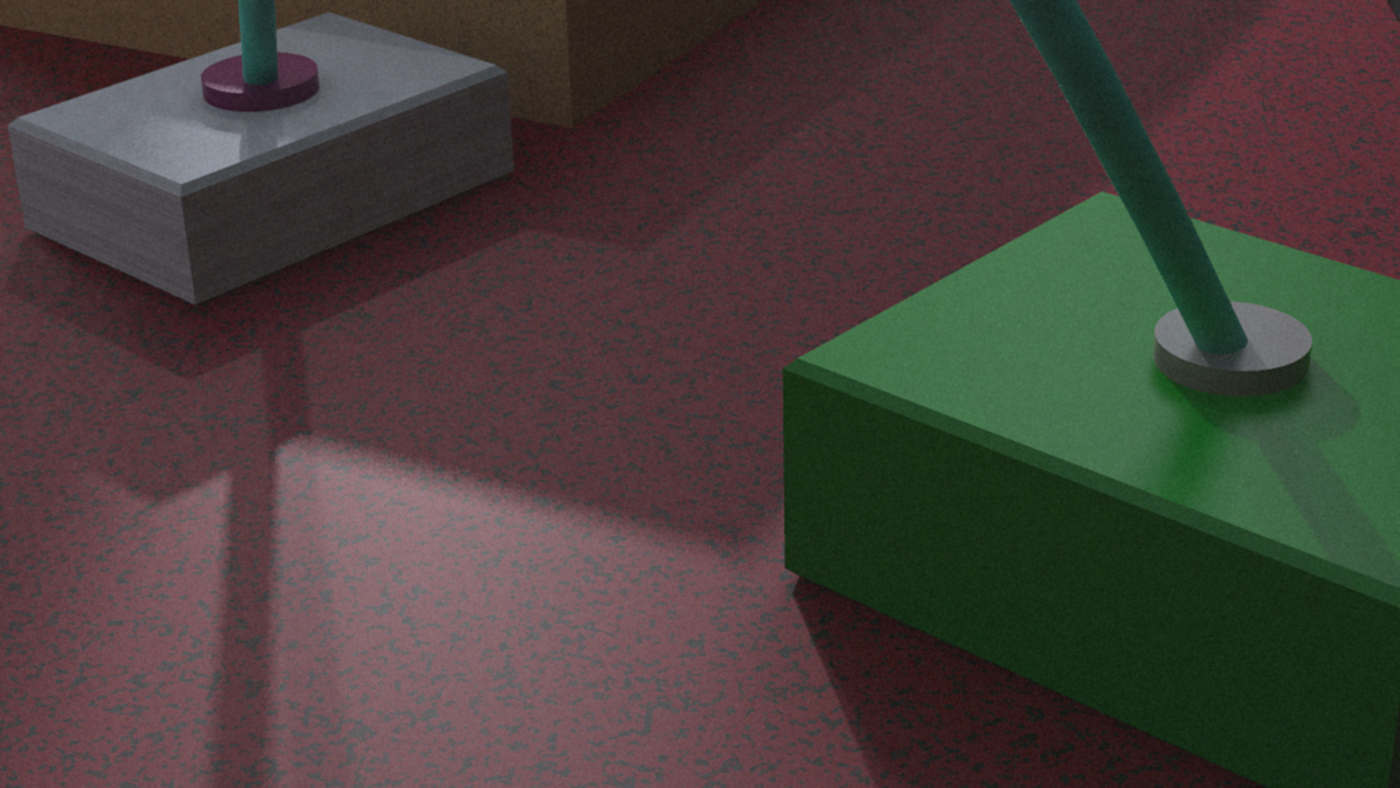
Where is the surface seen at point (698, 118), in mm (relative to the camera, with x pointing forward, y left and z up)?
(668, 0, 77)

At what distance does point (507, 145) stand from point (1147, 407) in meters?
0.257

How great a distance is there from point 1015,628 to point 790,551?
5.2cm

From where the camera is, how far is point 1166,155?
63.7 cm

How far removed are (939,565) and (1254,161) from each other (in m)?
0.245

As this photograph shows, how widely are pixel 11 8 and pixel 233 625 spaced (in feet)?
1.192

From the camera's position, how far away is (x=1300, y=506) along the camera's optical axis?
386 millimetres

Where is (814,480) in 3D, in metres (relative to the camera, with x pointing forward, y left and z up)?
(0.443, -0.021, -0.016)

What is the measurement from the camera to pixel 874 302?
56.3 centimetres

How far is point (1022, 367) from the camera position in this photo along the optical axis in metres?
0.431

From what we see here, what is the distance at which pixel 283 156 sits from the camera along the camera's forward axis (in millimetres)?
573

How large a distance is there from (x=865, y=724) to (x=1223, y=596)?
0.222 feet

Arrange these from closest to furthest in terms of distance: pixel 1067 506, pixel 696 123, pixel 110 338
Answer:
pixel 1067 506 → pixel 110 338 → pixel 696 123

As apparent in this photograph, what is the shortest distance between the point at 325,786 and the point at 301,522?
0.289 feet

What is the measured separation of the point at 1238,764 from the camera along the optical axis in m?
0.397

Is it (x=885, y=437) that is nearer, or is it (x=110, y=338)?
(x=885, y=437)

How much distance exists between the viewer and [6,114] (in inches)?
26.94

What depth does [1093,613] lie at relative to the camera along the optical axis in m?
0.407

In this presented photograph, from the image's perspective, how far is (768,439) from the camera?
506 millimetres

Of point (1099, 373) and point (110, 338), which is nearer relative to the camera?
point (1099, 373)

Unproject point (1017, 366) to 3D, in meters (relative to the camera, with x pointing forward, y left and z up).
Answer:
(0.432, -0.057, 0.005)

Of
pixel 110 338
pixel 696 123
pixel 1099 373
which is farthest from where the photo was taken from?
pixel 696 123
